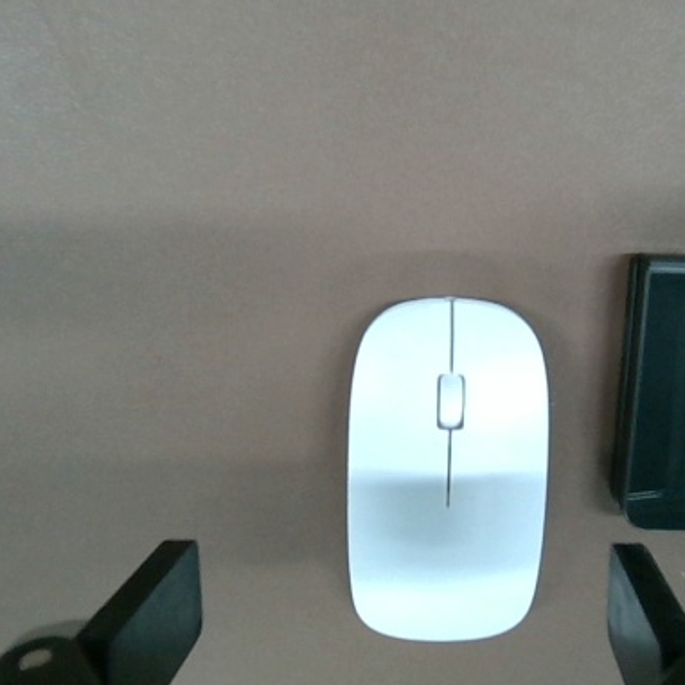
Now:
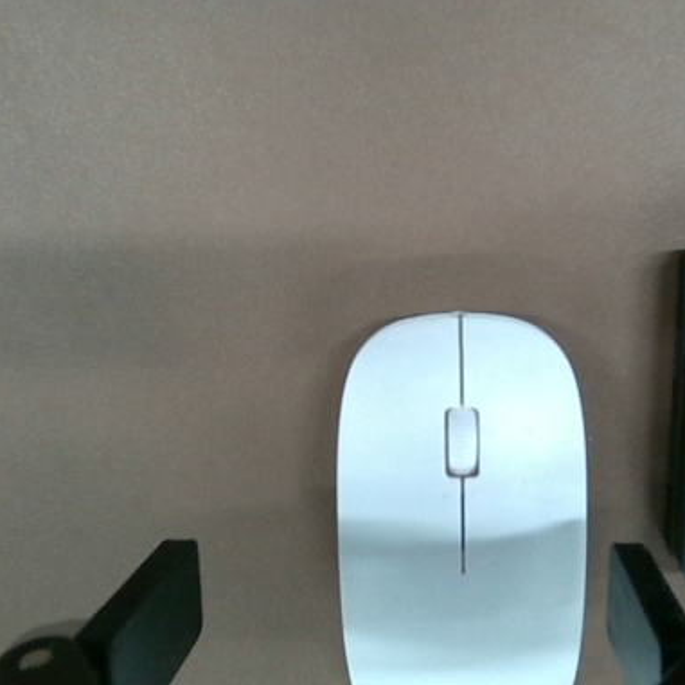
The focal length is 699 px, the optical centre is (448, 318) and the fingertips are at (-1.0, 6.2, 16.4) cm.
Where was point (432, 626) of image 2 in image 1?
[421, 550]
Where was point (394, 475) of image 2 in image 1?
[394, 427]
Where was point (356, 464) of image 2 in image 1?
[364, 417]
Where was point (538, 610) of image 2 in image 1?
[507, 539]
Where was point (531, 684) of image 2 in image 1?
[498, 601]
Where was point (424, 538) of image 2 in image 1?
[417, 478]
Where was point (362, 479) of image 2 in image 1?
[368, 429]
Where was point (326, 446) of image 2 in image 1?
[338, 403]
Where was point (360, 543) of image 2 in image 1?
[365, 480]
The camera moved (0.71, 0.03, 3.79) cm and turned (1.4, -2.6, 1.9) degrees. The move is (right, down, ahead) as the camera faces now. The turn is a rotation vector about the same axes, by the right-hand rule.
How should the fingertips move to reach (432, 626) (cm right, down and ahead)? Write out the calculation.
Same point in image 1: (421, 550)
Lens distortion: small
With the camera's turn undone = (421, 550) rotated by (-1.4, 2.6, -1.9) degrees = (461, 569)
Disparity in y = 569 - 626 = -57 px
Pixels from centre = 569 - 318 = 251 px
Depth = (focal length * move down - pixels from centre * move ahead) / disparity = (699 * 0.03 - 251 * 3.79) / (-57) = (20.97 - 951.29) / (-57) = -930.32 / (-57) = 16.3 cm
Right of the camera = (x - centre x) * depth / focal length = (432 - 448) * 16.3 / 699 = -0.4 cm
Down from the camera = (y - centre y) * depth / focal length = (626 - 318) * 16.3 / 699 = 7.2 cm
Offset = (right, down, depth) - fingertips = (-0.4, 7.2, 16.3) - (-1.0, 6.2, 16.4) = (0.6, 1.0, -0.1) cm
Would closing now pinch that exact spot? yes
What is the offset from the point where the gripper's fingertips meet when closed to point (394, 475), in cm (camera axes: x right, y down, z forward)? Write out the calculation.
Same point in image 1: (394, 427)
Lens distortion: small
With the camera's turn undone = (394, 427) rotated by (-1.4, 2.6, -1.9) degrees = (430, 445)
Disparity in x = 430 - 394 = 36 px
Pixels from centre = 430 - 448 = -18 px
Depth = (focal length * move right - pixels from centre * move ahead) / disparity = (699 * 0.71 - (-18) * 3.79) / 36 = (496.29 - (-68.22)) / 36 = 564.51 / 36 = 15.7 cm
Right of the camera = (x - centre x) * depth / focal length = (394 - 448) * 15.7 / 699 = -1.2 cm
Down from the camera = (y - centre y) * depth / focal length = (475 - 318) * 15.7 / 699 = 3.5 cm
Offset = (right, down, depth) - fingertips = (-1.2, 3.5, 15.7) - (-1.0, 6.2, 16.4) = (-0.2, -2.7, -0.7) cm
Would closing now pinch that exact spot? no
